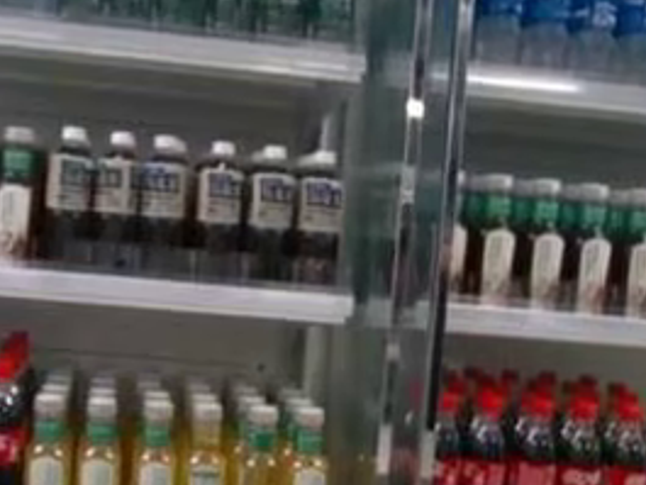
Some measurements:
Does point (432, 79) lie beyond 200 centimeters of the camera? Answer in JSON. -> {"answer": false}
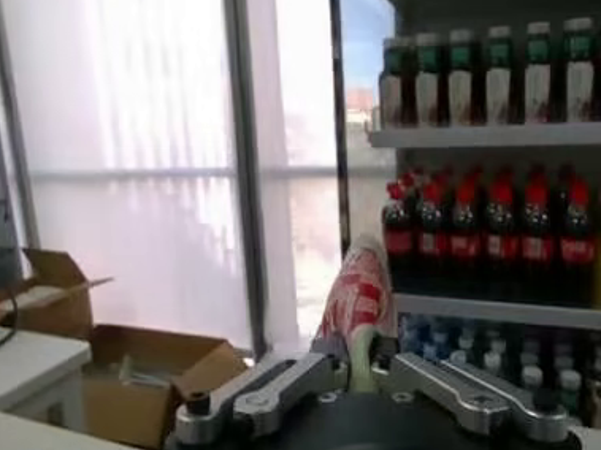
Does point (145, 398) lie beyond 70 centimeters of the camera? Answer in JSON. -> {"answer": true}
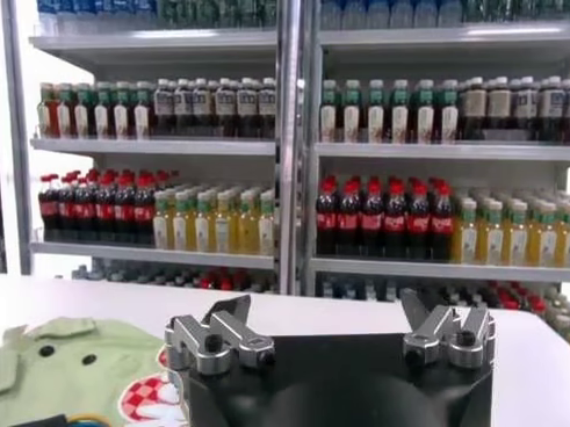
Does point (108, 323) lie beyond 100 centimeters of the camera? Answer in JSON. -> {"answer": false}
